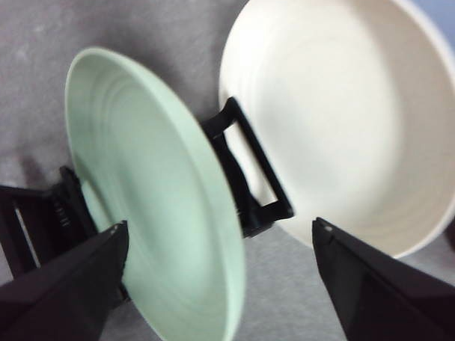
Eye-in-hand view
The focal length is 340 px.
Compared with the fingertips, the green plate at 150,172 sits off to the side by 1.9in to the left.
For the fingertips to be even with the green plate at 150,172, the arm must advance 3.9in.
